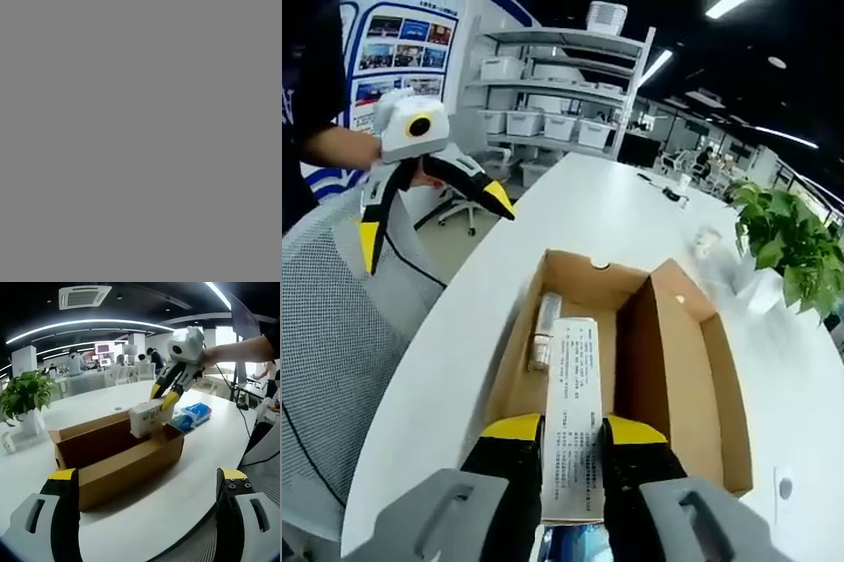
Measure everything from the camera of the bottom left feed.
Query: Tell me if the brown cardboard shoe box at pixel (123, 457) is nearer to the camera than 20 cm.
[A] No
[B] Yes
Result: A
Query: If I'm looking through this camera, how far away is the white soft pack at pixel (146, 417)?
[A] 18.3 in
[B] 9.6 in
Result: B
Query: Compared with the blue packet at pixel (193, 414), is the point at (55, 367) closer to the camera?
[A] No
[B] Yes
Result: A
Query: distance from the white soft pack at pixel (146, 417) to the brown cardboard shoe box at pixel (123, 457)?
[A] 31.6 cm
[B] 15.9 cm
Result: B
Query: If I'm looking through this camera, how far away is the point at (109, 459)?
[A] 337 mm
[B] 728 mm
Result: A
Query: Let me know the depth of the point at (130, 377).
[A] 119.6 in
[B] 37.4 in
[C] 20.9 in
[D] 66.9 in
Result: A
